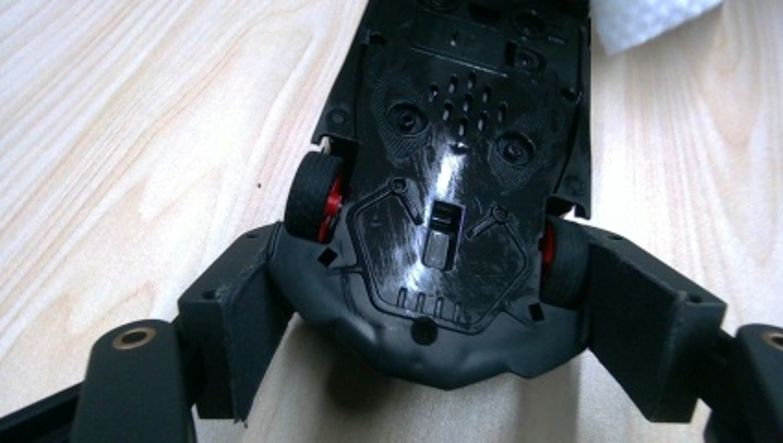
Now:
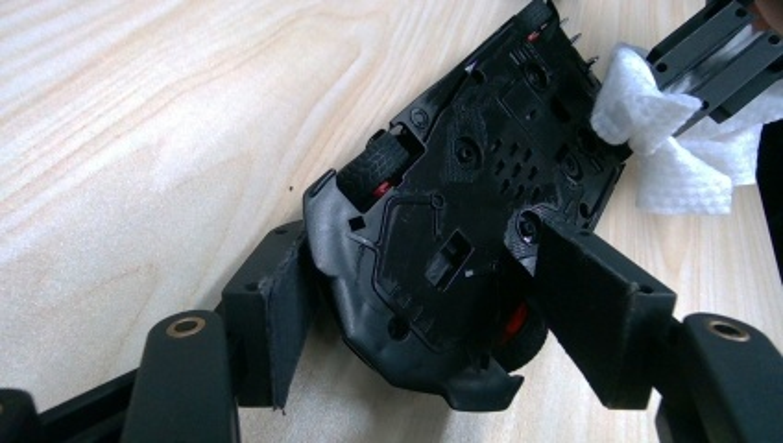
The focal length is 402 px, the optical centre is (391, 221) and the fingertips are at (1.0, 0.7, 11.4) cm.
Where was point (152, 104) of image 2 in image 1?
[134, 150]
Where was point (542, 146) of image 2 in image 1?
[483, 62]
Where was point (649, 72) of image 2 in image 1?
out of view
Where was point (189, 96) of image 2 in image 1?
[162, 133]
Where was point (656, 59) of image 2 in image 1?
out of view
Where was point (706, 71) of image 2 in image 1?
out of view
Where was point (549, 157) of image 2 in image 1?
[498, 67]
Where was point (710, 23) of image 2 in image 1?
out of view
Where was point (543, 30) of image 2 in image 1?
out of view
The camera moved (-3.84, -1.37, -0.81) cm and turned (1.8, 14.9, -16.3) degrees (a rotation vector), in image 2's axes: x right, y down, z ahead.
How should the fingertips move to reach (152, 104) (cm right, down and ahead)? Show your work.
Match in image 1: (134, 150)
Lens distortion: small
With the camera's turn undone = (134, 150) rotated by (-1.8, -14.9, 16.3) degrees = (-3, 47)
Disparity in x = -3 − 152 = -155 px
Pixels from centre = -3 − 391 = -394 px
Depth = (focal length × move right − pixels from centre × move ahead) ÷ disparity = (402 × (-3.84) − (-394) × (-0.81)) ÷ (-155) = (-1543.68 − 319.14) ÷ (-155) = -1862.82 ÷ (-155) = 12.0 cm
Right of the camera = (x − centre x) × depth ÷ focal length = (152 − 391) × 12.0 ÷ 402 = -7.1 cm
Down from the camera = (y − centre y) × depth ÷ focal length = (104 − 221) × 12.0 ÷ 402 = -3.5 cm
From the fingertips = (right, down, depth) − fingertips = (-7.1, -3.5, 12.0) − (1.0, 0.7, 11.4) = (-8.1, -4.2, 0.6) cm
Would closing now pinch that exact spot? no
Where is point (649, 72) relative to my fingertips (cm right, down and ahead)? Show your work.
Match in image 1: out of view, so can't triangulate
Estimated depth ≈ 12.4 cm
Right of the camera = (x − centre x) × depth ÷ focal length = (649 − 391) × 12.4 ÷ 402 = 8.0 cm
Down from the camera = (y − centre y) × depth ÷ focal length = (72 − 221) × 12.4 ÷ 402 = -4.6 cm
From the fingertips = (right, down, depth) − fingertips = (8.0, -4.6, 12.4) − (1.0, 0.7, 11.4) = (7.0, -5.3, 1.0) cm
Would closing now pinch that exact spot? no
